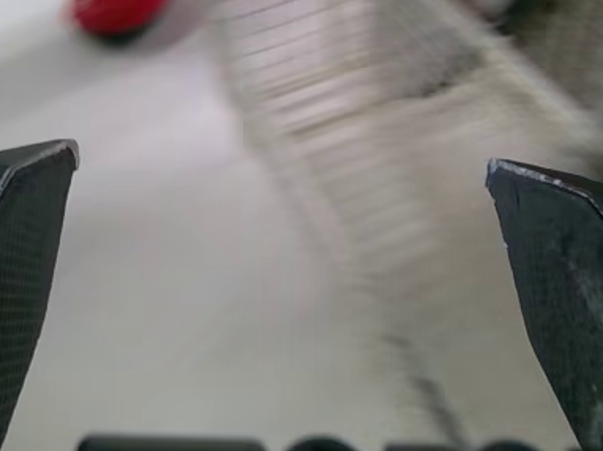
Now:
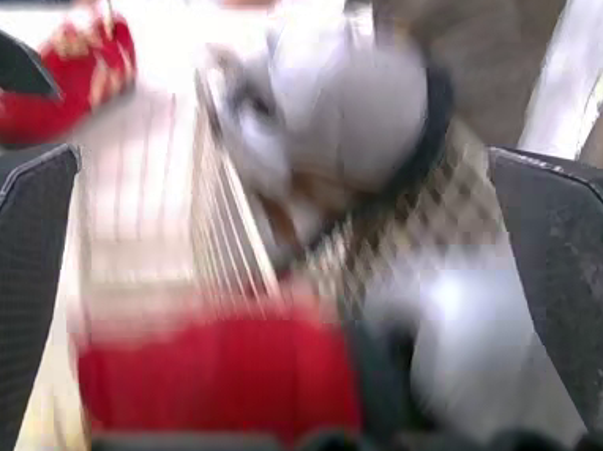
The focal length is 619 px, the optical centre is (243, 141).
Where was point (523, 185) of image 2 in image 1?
on the gripper
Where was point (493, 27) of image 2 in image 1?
out of view
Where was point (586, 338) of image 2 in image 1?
on the gripper
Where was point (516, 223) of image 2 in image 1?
on the gripper
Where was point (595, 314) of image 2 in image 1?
on the gripper
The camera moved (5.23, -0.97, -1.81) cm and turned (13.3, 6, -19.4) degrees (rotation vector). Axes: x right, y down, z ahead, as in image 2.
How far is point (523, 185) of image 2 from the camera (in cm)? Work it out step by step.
In image 1: it moves with the camera, so can't triangulate
Depth by eye ≈ 9.4 cm
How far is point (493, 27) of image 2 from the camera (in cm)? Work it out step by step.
In image 1: out of view, so can't triangulate
Depth by eye ≈ 23.9 cm
